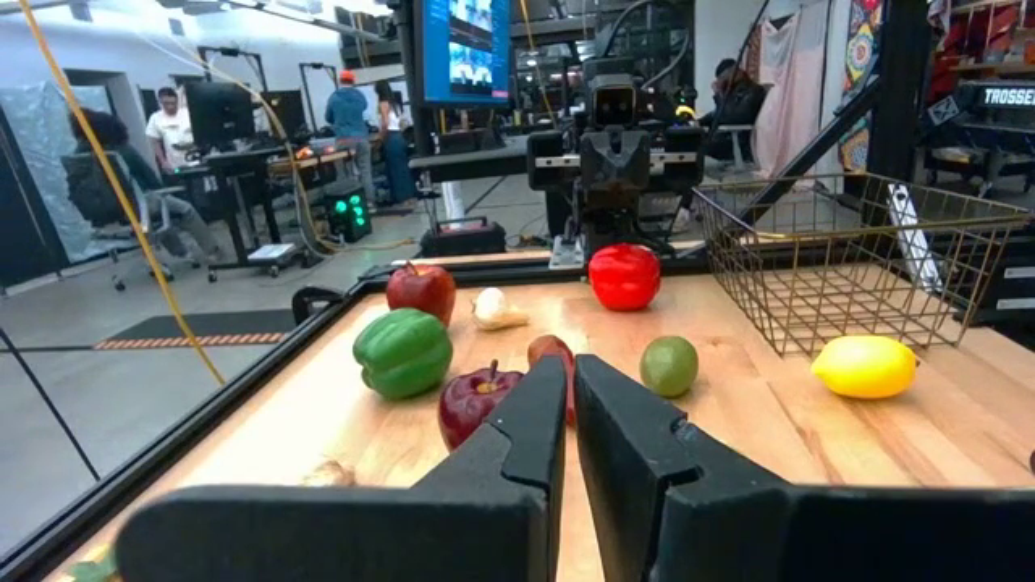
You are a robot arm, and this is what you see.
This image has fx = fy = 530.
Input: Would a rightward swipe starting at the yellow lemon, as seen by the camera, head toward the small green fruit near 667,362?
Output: no
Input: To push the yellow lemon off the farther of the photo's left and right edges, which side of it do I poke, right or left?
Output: right
